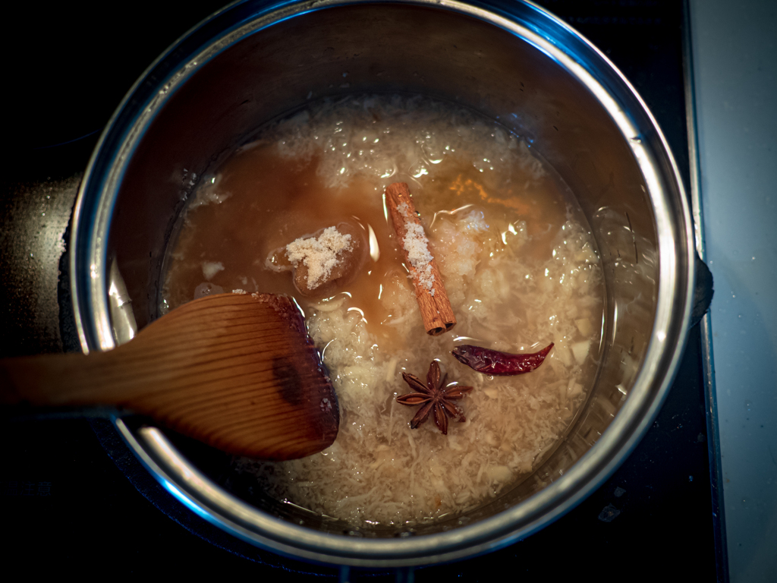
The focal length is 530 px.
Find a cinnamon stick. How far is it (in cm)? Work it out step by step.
Pixel: (419, 261)
Edge pixels: (393, 184), (443, 332)
Apparent size = √((443 − 393)² + (332 − 184)²) = 156 px
Physical size ≈ 6.6 cm
Distance = focal length × physical size ÷ apparent size = 530 × 6.6 ÷ 156 = 22.4 cm
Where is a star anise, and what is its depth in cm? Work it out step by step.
Pixel: (433, 398)
Edge pixels: (401, 377), (465, 420)
Apparent size = √((465 − 401)² + (420 − 377)²) = 77 px
Physical size ≈ 3.1 cm
Distance = focal length × physical size ÷ apparent size = 530 × 3.1 ÷ 77 = 21.3 cm
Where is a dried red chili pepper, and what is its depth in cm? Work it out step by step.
Pixel: (498, 360)
Edge pixels: (453, 354), (542, 362)
Apparent size = √((542 − 453)² + (362 − 354)²) = 89 px
Physical size ≈ 3.7 cm
Distance = focal length × physical size ÷ apparent size = 530 × 3.7 ÷ 89 = 22.0 cm
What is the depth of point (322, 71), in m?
0.236
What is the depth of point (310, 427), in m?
0.196
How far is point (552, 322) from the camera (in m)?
0.228
